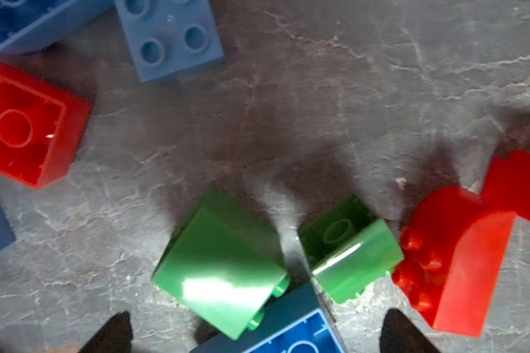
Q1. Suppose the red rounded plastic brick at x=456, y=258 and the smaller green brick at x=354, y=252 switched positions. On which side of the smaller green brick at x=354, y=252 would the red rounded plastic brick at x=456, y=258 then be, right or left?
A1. Left.

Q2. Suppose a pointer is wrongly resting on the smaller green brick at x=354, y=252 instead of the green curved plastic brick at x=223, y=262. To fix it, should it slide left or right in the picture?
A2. Left.

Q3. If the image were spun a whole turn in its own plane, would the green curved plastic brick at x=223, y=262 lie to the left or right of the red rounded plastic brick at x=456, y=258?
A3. Left.

